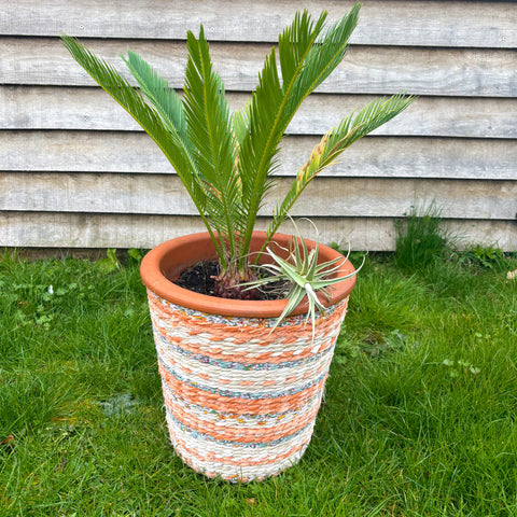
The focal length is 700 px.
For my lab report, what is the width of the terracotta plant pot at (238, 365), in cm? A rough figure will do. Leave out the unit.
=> 27
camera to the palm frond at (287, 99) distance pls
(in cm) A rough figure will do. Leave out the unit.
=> 92
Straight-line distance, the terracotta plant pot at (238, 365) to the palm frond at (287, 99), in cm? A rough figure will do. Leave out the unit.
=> 37
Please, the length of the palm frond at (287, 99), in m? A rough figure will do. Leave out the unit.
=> 0.34
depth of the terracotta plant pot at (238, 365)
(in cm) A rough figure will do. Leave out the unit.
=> 98
